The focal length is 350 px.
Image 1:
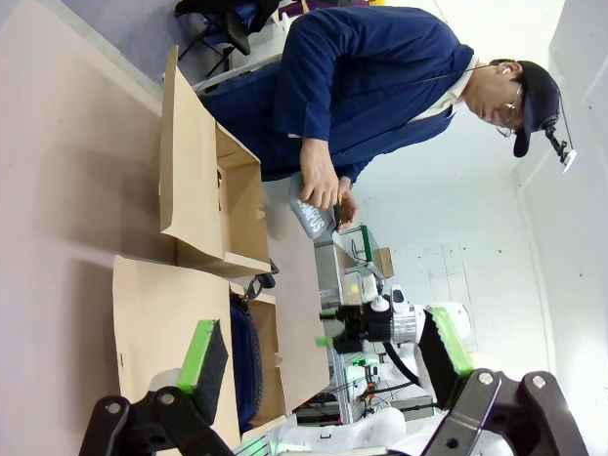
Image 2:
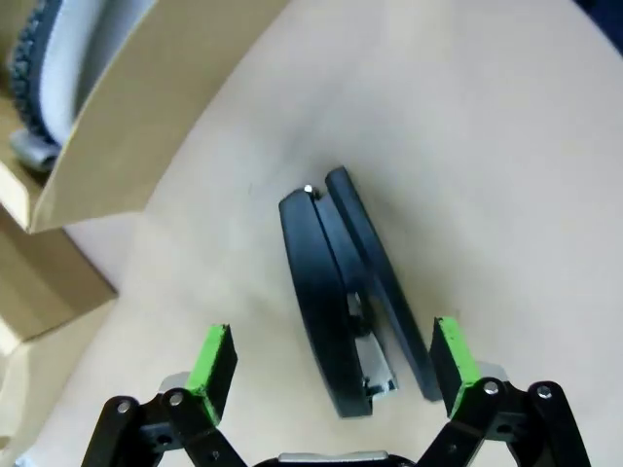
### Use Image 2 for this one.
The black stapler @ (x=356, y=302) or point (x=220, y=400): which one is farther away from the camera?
The black stapler @ (x=356, y=302)

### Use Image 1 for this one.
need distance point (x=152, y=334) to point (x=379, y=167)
11.2 feet

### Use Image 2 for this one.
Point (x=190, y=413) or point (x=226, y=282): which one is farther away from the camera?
Point (x=226, y=282)

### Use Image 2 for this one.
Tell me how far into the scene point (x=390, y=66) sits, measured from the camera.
0.5 feet

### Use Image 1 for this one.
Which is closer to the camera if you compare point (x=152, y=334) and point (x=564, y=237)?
Point (x=152, y=334)

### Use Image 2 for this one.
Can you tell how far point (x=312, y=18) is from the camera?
0.5 feet

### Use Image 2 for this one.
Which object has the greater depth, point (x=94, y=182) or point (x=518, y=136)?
Point (x=518, y=136)

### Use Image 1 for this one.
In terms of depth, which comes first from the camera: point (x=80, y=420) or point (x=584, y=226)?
Point (x=80, y=420)

